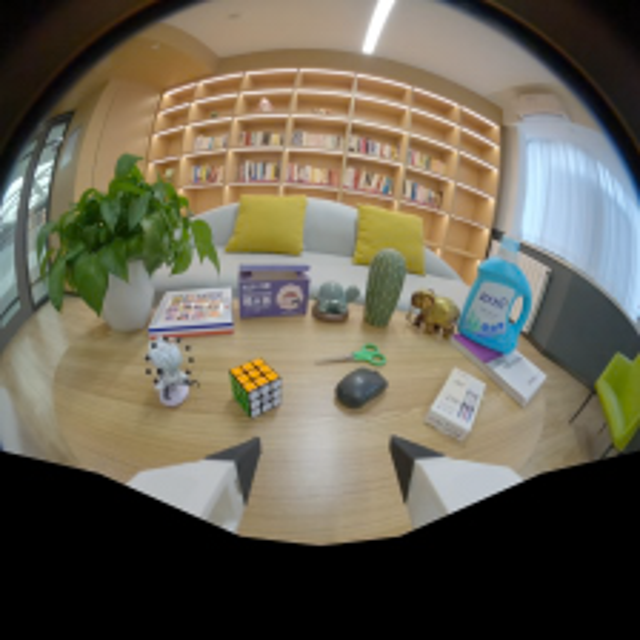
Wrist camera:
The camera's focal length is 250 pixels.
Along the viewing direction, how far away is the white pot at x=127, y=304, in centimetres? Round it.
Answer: About 39 cm.
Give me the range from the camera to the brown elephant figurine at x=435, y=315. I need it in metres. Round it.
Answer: About 0.55 m.
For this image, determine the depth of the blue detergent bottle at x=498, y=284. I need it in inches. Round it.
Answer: About 18 in.
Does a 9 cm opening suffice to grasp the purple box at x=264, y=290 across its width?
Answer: Nope.
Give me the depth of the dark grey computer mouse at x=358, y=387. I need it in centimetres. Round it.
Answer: About 36 cm.
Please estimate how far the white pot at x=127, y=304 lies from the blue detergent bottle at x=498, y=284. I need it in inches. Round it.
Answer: About 32 in.
